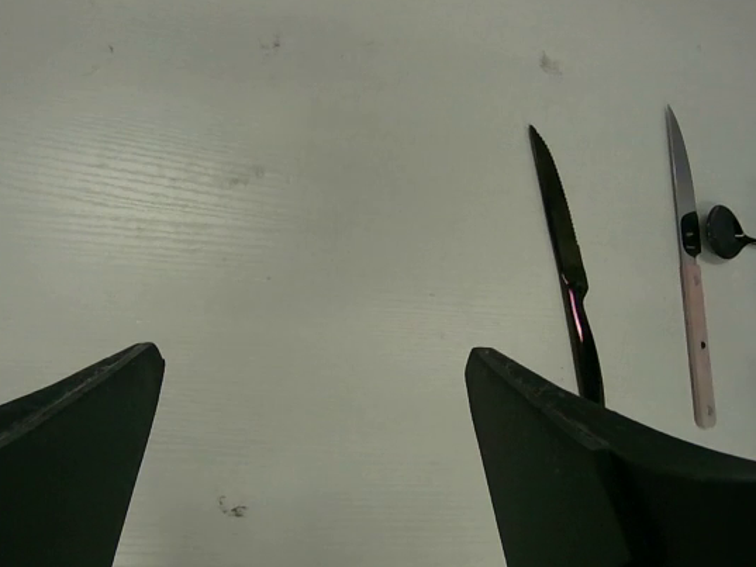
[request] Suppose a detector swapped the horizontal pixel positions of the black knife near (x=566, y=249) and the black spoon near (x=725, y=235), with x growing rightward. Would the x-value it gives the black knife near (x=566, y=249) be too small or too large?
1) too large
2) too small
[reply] 1
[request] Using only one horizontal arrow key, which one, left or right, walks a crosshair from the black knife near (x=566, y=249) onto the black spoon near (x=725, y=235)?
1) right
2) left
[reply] 1
